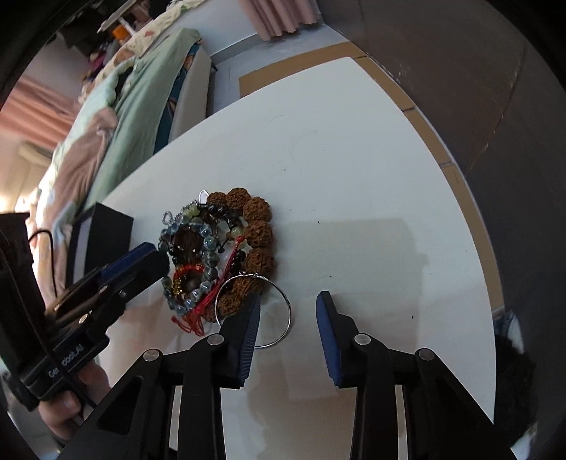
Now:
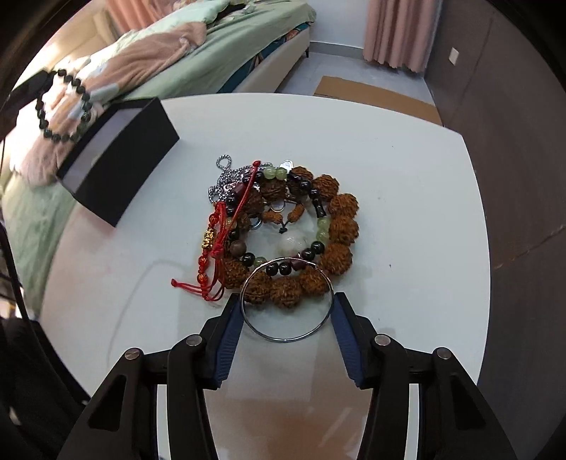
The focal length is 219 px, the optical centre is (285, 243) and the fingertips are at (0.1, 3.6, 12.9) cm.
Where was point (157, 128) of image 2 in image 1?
[112, 222]
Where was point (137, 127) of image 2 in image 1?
[98, 232]
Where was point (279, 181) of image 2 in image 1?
[199, 216]
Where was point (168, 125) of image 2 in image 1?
[118, 215]
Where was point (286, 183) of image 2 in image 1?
[206, 213]
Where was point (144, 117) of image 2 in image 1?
[96, 222]
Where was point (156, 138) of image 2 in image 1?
[116, 230]
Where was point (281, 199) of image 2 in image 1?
[210, 225]
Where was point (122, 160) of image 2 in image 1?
[101, 262]
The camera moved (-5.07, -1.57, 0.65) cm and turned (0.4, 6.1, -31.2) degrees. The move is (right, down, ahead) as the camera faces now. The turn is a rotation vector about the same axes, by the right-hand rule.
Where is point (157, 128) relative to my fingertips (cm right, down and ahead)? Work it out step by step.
In image 1: (112, 222)
Lens distortion: too large to triangulate
Depth by eye ≈ 16.3 cm
Right of the camera ≈ -12.4 cm
Down from the camera ≈ -11.2 cm
Offset = (right, down, depth) - fingertips = (-12.4, -11.2, 16.3) - (0.1, 3.6, 12.9) = (-12.5, -14.8, 3.4) cm
Is that point where the fingertips would close? no
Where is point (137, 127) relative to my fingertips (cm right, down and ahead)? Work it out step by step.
In image 1: (98, 232)
Lens distortion: too large to triangulate
Depth by eye ≈ 14.0 cm
Right of the camera ≈ -13.2 cm
Down from the camera ≈ -10.3 cm
Offset = (right, down, depth) - fingertips = (-13.2, -10.3, 14.0) - (0.1, 3.6, 12.9) = (-13.3, -13.9, 1.1) cm
Is that point where the fingertips would close? no
